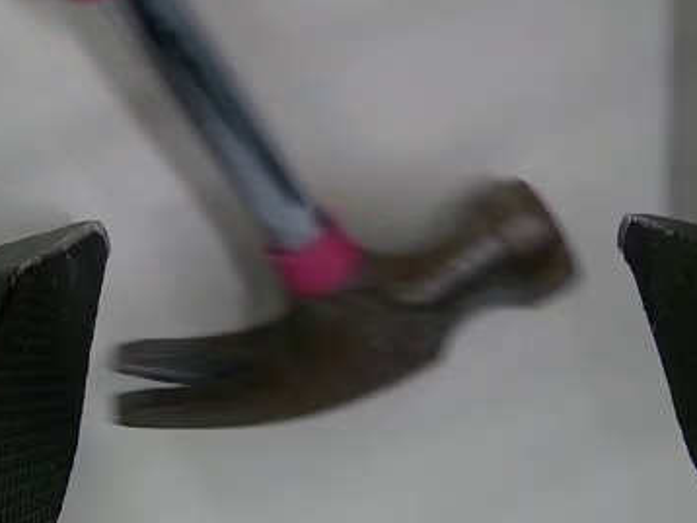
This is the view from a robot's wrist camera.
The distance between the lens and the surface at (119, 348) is 0.11 meters.
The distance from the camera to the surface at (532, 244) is 0.12 meters.
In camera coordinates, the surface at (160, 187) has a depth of 0.10 meters.
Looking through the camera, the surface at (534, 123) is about 0.11 meters away.
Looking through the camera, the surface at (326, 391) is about 0.11 meters away.
